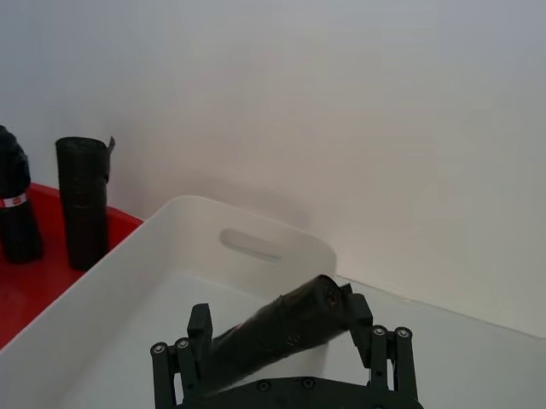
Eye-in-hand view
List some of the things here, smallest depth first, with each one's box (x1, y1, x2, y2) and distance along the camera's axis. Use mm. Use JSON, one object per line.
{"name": "white plastic bin", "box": [0, 197, 335, 409], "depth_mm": 290}
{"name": "red tray", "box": [0, 183, 142, 349], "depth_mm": 365}

